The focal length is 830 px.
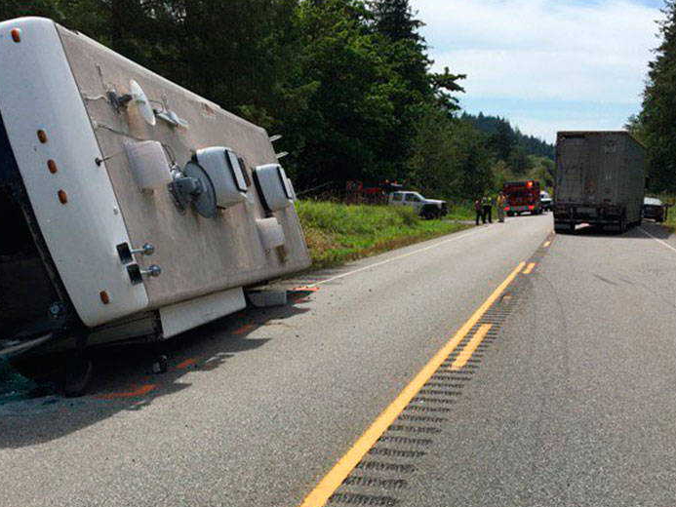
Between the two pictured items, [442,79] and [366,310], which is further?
[442,79]

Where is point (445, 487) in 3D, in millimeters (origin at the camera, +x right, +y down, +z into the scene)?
(595, 1308, 4623)

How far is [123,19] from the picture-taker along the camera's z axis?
18357 millimetres

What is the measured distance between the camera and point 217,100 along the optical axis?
19411mm

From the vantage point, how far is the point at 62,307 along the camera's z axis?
269 inches

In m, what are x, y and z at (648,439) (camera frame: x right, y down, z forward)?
(2.08, 1.26, 5.69)

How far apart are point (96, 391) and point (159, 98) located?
3320mm

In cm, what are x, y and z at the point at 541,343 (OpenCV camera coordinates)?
(222, 99, 922)

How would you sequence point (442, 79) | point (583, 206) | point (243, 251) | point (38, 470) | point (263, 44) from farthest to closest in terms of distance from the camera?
1. point (442, 79)
2. point (583, 206)
3. point (263, 44)
4. point (243, 251)
5. point (38, 470)

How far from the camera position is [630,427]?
5.96m

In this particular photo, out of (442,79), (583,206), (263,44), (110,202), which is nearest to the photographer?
(110,202)

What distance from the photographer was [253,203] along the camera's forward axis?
11.2 metres

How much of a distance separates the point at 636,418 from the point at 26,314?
5.46 meters

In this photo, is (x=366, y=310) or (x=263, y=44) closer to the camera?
(x=366, y=310)

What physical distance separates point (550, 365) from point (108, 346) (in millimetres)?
4232

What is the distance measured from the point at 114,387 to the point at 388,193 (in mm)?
42839

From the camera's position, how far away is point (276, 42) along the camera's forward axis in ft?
68.9

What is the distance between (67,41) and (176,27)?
1248 cm

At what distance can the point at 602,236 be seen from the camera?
3221cm

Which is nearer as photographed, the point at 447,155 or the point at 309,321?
the point at 309,321

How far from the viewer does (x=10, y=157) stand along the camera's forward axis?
652cm

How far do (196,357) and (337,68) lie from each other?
43444mm

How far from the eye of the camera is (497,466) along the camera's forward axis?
5008 mm
